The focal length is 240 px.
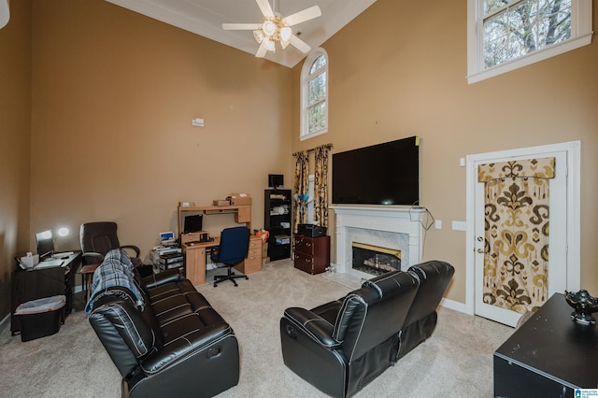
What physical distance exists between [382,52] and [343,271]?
4.21 meters

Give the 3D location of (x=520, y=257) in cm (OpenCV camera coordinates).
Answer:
(261, 69, 285)

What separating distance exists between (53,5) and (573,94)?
723 centimetres

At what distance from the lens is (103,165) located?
4277mm

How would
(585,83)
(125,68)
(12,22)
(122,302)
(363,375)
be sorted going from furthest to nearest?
(125,68) > (12,22) > (585,83) > (363,375) > (122,302)

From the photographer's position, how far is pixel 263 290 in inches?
163

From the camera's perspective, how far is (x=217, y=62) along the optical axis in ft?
18.0

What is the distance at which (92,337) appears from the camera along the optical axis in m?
2.78

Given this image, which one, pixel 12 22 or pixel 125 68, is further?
pixel 125 68

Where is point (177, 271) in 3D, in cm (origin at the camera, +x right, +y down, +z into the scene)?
(-167, 100, 333)

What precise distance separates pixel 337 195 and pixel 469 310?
9.31ft

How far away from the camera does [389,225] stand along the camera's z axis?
416 centimetres

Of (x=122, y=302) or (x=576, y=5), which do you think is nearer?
(x=122, y=302)

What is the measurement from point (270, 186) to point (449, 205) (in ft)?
13.0

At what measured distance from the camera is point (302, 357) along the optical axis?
80.3 inches

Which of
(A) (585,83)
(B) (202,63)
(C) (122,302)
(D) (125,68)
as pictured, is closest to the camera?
(C) (122,302)

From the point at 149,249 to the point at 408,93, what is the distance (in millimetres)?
5451

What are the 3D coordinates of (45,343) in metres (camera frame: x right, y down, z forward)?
(-2.78, 1.58, 2.65)

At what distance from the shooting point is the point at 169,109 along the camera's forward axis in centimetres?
490

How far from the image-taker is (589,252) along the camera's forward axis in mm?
2447

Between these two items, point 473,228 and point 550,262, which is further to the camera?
point 473,228

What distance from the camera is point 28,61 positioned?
364 cm

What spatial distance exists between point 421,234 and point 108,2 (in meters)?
6.69
